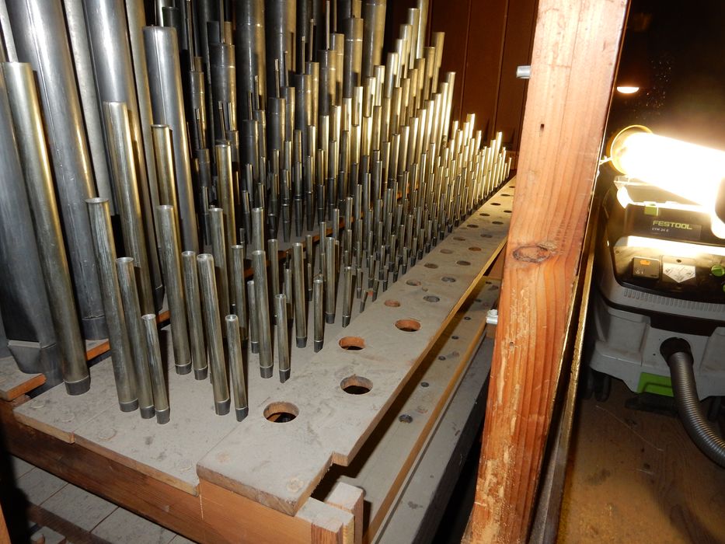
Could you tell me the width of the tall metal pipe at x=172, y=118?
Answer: About 45 millimeters
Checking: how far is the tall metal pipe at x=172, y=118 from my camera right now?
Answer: About 965 millimeters
